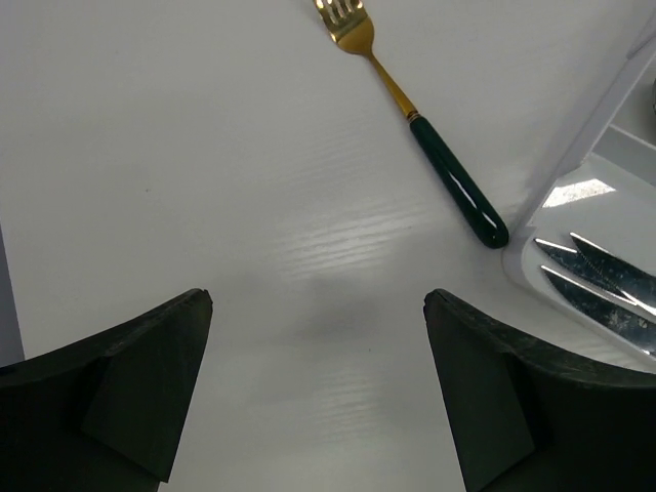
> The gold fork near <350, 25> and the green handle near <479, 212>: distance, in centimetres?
~12.9 cm
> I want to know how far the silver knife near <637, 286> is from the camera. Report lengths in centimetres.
~20.2 cm
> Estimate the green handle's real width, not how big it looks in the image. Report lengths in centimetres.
~1.3 cm
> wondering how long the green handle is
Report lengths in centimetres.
~8.3 cm
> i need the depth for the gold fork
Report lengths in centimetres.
~22.7 cm
